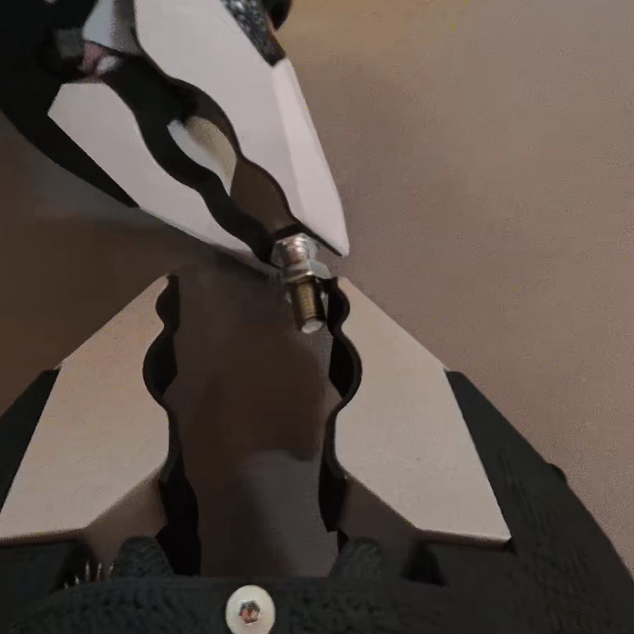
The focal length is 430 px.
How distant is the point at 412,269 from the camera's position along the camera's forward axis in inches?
7.24

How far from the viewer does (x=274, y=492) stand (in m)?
0.142

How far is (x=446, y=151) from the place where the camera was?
0.689ft

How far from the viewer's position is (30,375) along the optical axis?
13.6cm

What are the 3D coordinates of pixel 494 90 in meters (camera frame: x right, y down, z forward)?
(0.084, -0.113, 0.230)

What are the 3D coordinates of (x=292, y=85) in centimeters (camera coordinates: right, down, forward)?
(-0.9, -6.6, 12.1)

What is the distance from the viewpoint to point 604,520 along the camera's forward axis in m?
0.163

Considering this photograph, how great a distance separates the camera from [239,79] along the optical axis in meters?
0.117

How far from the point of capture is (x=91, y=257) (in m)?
0.157

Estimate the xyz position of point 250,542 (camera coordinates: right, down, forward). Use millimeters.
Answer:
(-23, 72, 135)

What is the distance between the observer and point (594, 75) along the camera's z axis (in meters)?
0.246

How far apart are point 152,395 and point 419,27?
24.4cm

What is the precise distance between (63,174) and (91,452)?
146 mm

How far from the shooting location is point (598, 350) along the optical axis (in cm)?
18.7
